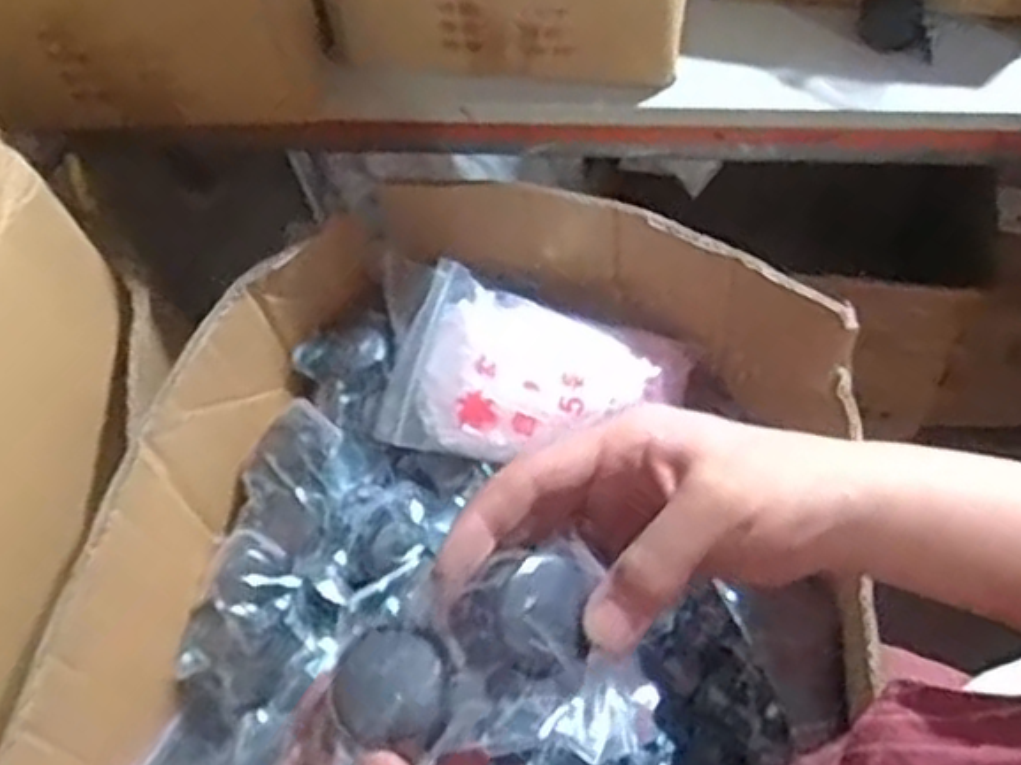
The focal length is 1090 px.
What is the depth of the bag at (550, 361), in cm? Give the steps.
Opposite edges: (411, 307), (679, 404)
Physical span ≈ 20.6 cm
Span in the image = √((679 − 411)² + (404 − 307)²) = 285 px
Depth = focal length × physical span / span in the image = 1090 × 20.6 / 285 = 78.8 cm
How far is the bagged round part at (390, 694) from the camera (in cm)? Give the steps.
Opposite edges: (413, 628), (413, 764)
Physical span ≈ 5.0 cm
Span in the image = 764 − 628 = 136 px
Depth = focal length × physical span / span in the image = 1090 × 5.0 / 136 = 40.1 cm
